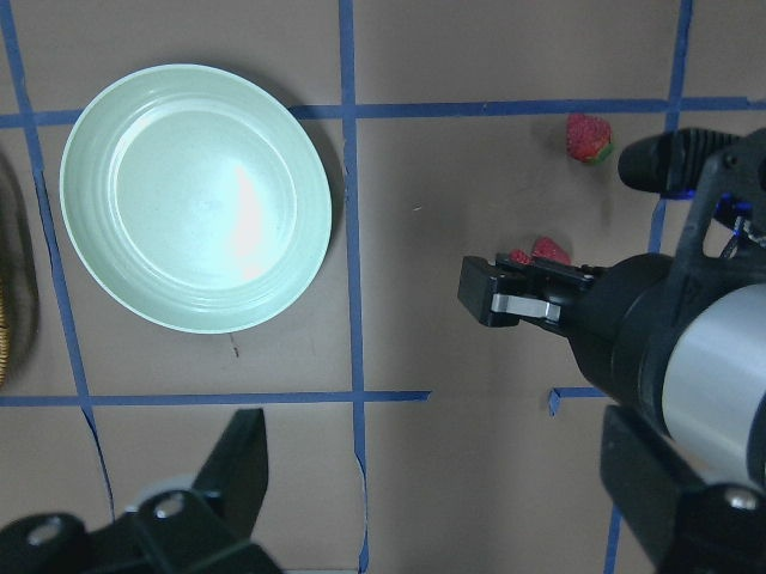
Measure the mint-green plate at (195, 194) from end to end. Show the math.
True span ≈ 19.4 cm
Opposite edges: (61, 198), (329, 198)
Span in pixels = 329 − 61 = 268 px
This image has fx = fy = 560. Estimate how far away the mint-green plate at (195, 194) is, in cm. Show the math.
Distance = focal length × true span / span in pixels = 560 × 19.4 / 268 = 40.5 cm
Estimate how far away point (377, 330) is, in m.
0.463
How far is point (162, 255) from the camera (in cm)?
43.6
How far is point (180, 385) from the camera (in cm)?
47.8
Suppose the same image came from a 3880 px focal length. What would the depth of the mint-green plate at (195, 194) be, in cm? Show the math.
Distance = focal length × true span / span in pixels = 3880 × 19.4 / 268 = 280.9 cm
